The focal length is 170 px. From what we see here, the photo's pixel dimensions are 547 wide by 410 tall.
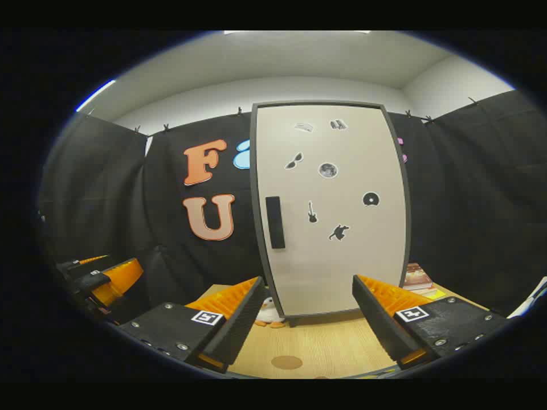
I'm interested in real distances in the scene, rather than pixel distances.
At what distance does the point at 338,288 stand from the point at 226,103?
139.3 centimetres

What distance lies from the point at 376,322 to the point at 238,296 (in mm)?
99

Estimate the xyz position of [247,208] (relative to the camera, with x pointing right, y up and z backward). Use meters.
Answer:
(-0.148, -0.018, -0.956)

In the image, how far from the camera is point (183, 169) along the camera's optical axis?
93.0cm

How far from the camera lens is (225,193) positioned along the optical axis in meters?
0.960

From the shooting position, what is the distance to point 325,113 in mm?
383

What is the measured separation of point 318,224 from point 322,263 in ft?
0.372

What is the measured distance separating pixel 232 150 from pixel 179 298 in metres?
1.173

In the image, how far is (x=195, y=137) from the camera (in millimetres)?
940

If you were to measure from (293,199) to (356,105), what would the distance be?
36.7 centimetres

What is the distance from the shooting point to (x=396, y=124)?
2.637 ft

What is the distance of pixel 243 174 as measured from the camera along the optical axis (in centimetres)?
95.9

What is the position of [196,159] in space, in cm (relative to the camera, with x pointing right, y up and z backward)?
(-48.5, 32.1, -94.4)

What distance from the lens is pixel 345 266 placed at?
0.384 metres

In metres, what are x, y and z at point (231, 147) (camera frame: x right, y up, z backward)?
(-0.267, 0.398, -0.967)

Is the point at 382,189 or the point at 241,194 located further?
the point at 241,194

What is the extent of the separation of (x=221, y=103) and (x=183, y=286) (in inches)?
57.31

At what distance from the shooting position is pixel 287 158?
403 millimetres

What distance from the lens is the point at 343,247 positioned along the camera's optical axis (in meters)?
0.384

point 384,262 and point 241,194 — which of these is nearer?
point 384,262

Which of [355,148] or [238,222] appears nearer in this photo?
[355,148]
